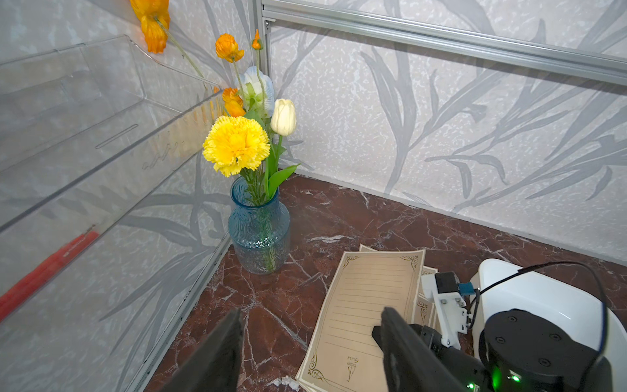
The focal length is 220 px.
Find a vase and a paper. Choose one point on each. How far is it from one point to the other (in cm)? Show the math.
Vase: at (258, 223), depth: about 38.5 cm
Paper: at (377, 278), depth: about 49.6 cm
Gap across the image: about 27.5 cm
Depth gap = 49.6 - 38.5 = 11.1 cm
Straight-line distance = sqrt(gap across the image^2 + depth gap^2) = sqrt(27.5^2 + 11.1^2) = 29.7 cm
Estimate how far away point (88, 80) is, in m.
0.23
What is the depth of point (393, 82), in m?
0.49
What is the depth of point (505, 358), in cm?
17.7
